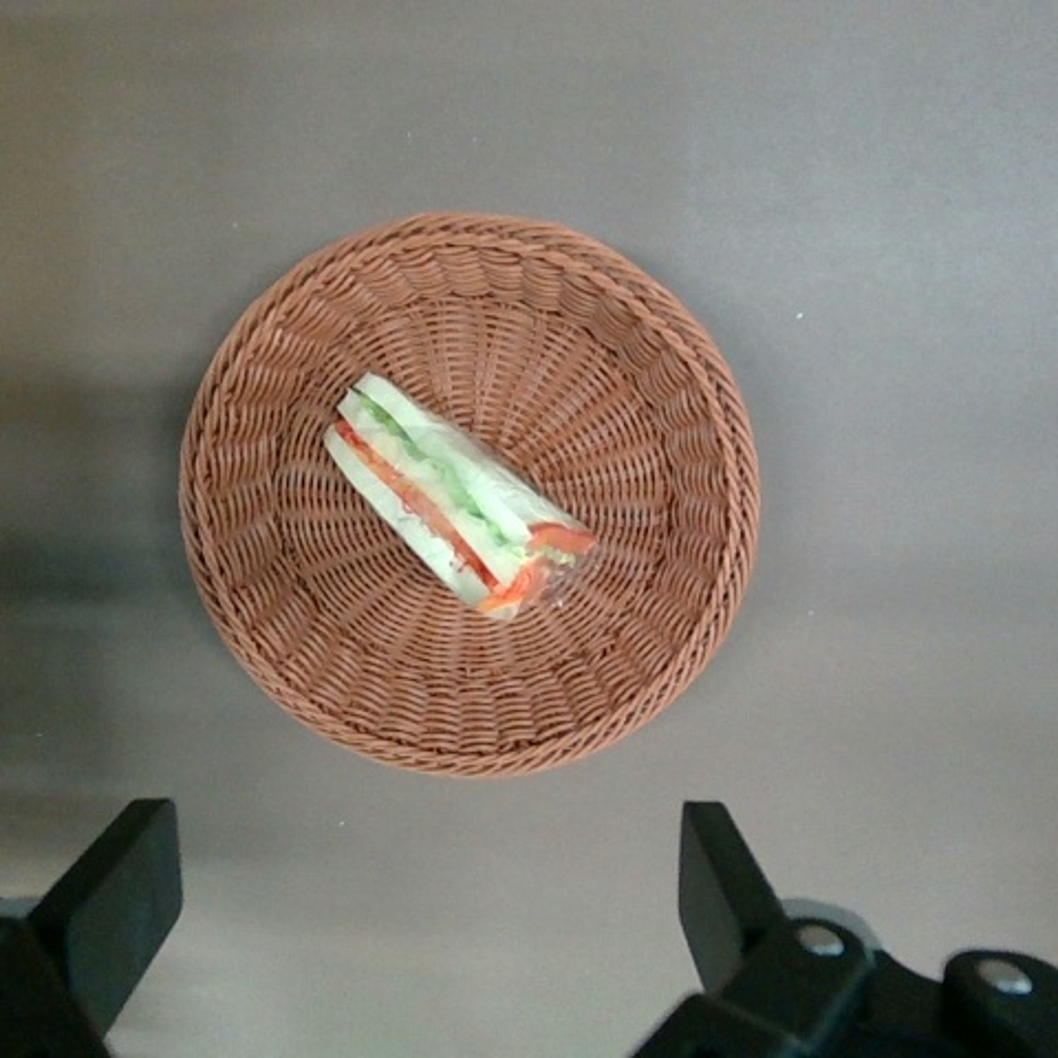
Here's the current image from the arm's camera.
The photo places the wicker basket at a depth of 47.4 cm.
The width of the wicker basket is 29.1 cm.
